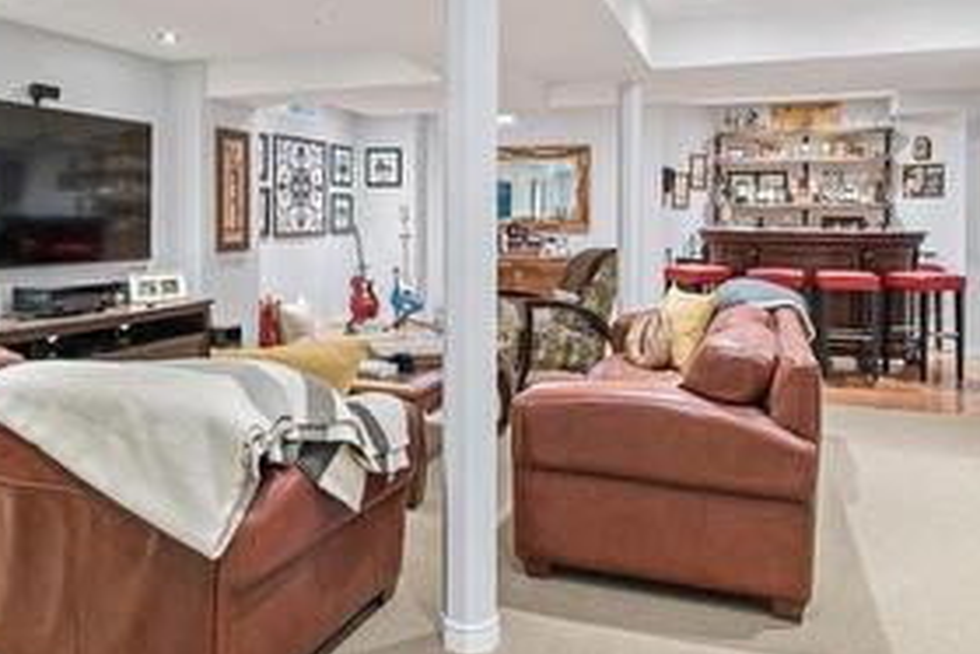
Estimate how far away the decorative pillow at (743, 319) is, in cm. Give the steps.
Edges: (709, 325), (771, 317)
Physical size ≈ 24.4 cm
Apparent size = √((771 − 709)² + (325 − 317)²) = 63 px
Focal length ≈ 850 px
Distance = focal length × physical size / apparent size = 850 × 24.4 / 63 = 329.2 cm
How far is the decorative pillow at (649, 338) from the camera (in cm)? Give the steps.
Edges: (647, 307), (647, 369)
Physical size ≈ 30.7 cm
Apparent size = 369 − 307 = 62 px
Distance = focal length × physical size / apparent size = 850 × 30.7 / 62 = 420.9 cm
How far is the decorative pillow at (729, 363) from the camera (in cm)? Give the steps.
Edges: (734, 308), (734, 406)
Physical size ≈ 30.5 cm
Apparent size = 406 − 308 = 98 px
Distance = focal length × physical size / apparent size = 850 × 30.5 / 98 = 264.5 cm
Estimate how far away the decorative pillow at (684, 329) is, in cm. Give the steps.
Edges: (677, 288), (677, 370)
Physical size ≈ 38.9 cm
Apparent size = 370 − 288 = 82 px
Distance = focal length × physical size / apparent size = 850 × 38.9 / 82 = 403.2 cm
